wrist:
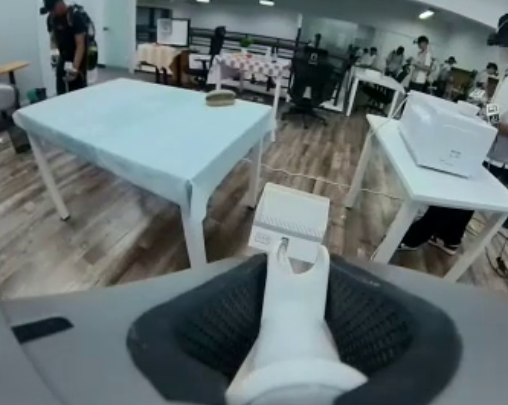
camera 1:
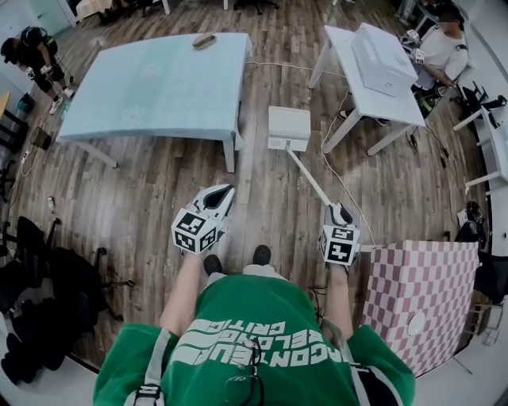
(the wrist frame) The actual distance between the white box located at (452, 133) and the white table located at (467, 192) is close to 0.25m.
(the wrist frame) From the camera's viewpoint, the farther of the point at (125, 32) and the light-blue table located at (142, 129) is the point at (125, 32).
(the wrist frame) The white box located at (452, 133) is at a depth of 0.66m.
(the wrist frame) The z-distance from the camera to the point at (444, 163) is 0.75m.
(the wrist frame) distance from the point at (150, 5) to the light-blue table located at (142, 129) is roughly 6.21m
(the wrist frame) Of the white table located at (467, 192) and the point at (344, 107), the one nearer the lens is the white table located at (467, 192).
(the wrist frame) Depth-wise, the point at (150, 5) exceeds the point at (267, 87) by 0.63m.
